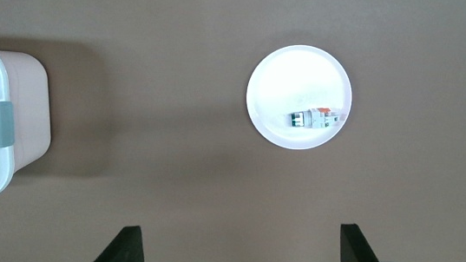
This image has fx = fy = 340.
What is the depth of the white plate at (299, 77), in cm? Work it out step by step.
Real span ≈ 18.5 cm
Opposite edges: (246, 97), (351, 97)
Span in the image = 351 − 246 = 105 px
Depth = focal length × real span / span in the image = 340 × 18.5 / 105 = 59.9 cm
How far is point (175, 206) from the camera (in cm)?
64.1
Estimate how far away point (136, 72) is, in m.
0.604
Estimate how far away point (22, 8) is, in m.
0.589
